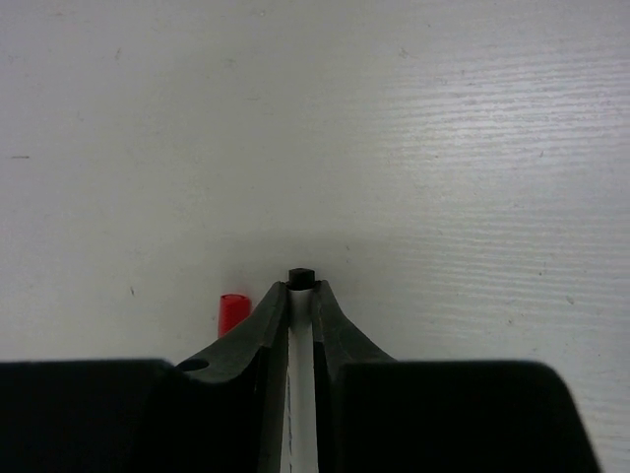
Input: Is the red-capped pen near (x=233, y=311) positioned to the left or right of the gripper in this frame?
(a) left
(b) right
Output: a
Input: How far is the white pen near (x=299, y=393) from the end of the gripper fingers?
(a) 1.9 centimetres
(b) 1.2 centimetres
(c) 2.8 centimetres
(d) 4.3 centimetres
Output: d
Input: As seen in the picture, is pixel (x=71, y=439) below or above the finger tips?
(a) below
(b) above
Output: a
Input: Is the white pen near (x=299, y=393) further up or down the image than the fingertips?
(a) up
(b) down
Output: b
